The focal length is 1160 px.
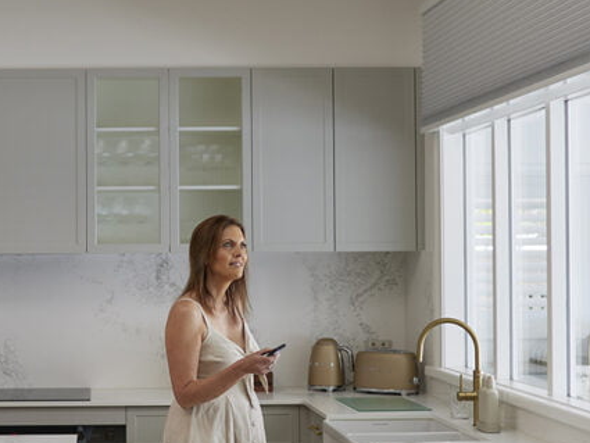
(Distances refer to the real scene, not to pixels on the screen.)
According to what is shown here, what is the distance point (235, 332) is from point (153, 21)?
6.75 feet

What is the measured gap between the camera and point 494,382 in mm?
4123

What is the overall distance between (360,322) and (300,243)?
61cm

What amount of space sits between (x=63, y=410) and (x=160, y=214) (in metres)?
0.98

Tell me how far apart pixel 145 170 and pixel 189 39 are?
646 mm

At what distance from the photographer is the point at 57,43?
537cm

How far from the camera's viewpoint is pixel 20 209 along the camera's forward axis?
5238mm

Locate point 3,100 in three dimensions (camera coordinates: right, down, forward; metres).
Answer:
(-1.32, -0.54, 5.27)

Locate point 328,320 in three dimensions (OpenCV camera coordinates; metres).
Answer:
(0.16, 0.48, 5.68)

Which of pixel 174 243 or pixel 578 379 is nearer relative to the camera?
pixel 578 379

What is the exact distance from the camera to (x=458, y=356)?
16.7 ft

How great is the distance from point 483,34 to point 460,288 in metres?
1.23

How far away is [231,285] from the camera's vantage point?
12.8ft

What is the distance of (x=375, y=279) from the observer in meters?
5.72

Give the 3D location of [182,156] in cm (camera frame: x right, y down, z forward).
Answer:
(-52, -30, 534)

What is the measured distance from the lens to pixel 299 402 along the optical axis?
5.05 meters

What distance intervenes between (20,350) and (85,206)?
85cm

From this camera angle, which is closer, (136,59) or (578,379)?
(578,379)

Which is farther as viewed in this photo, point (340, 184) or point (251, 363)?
point (340, 184)

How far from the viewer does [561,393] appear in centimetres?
392

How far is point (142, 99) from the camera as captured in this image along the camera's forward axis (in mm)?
5346
